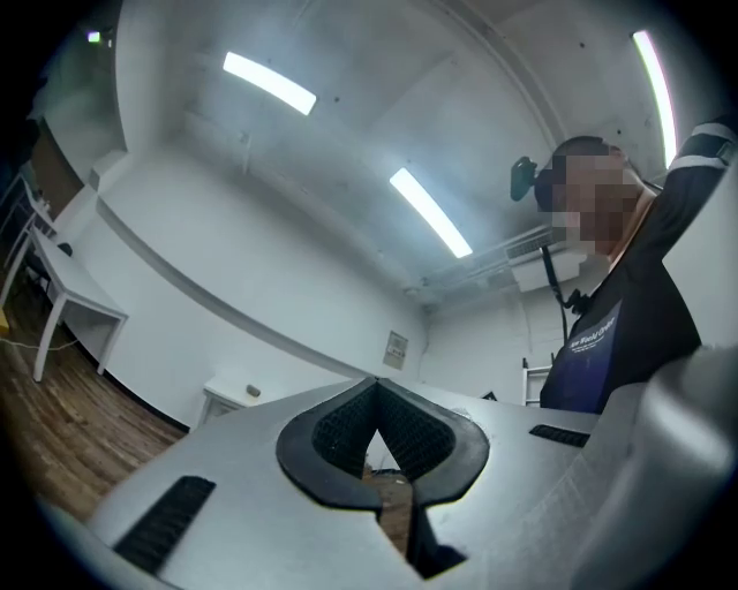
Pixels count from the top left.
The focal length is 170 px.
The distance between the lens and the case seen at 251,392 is 160 centimetres.
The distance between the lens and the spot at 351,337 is 256 centimetres.
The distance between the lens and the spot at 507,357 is 213 centimetres.
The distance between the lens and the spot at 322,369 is 230 centimetres.
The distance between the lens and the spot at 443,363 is 293 centimetres.
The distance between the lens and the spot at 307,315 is 224 centimetres.
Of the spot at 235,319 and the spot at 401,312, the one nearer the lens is the spot at 235,319.
